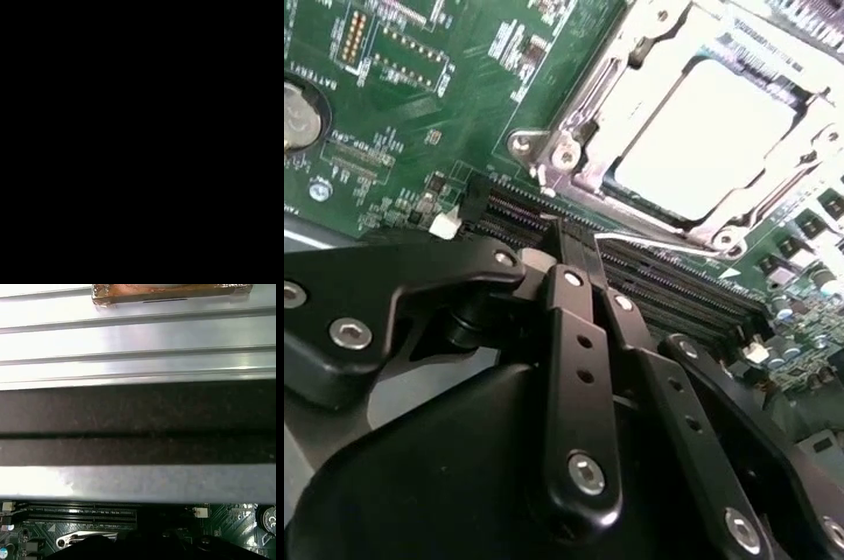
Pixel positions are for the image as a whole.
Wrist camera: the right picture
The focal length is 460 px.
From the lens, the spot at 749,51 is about 0.130 metres away.
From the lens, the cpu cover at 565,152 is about 0.143 metres away.
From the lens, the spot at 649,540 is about 0.068 metres away.
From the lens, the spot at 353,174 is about 0.148 metres away.
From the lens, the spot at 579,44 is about 0.127 metres away.
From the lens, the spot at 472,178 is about 0.149 metres away.
